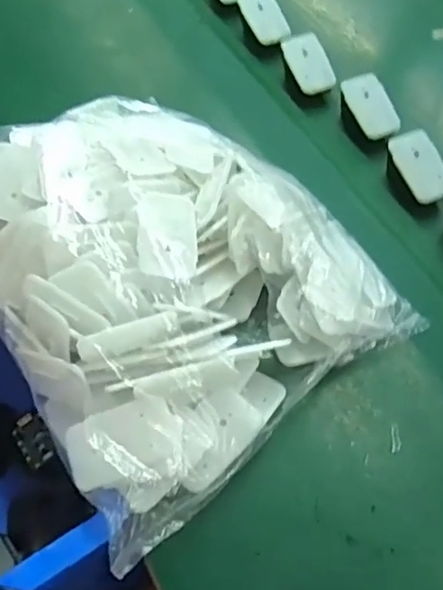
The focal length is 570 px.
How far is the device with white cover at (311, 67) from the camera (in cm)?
64.4
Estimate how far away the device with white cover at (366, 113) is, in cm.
60.8
